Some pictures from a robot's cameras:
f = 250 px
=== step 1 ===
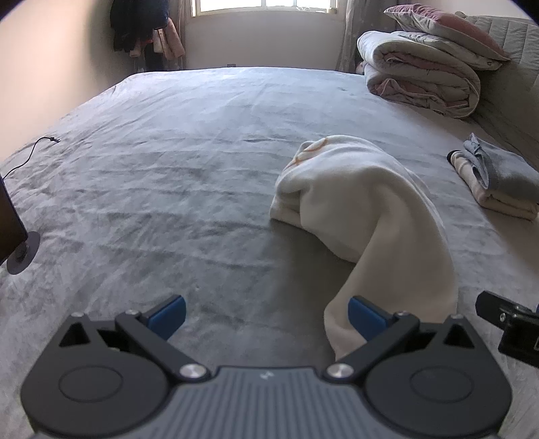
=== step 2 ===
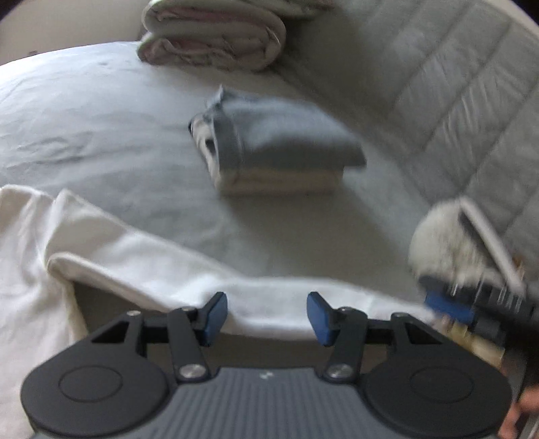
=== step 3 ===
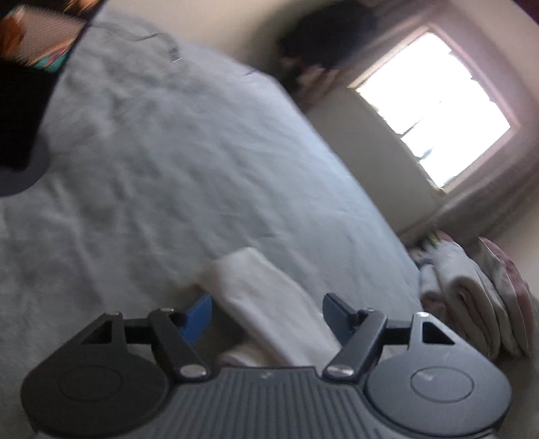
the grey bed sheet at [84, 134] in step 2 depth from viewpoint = 277 mm
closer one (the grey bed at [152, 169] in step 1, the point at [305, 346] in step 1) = The point at [305, 346] in step 1
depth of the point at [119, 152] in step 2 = 276 mm
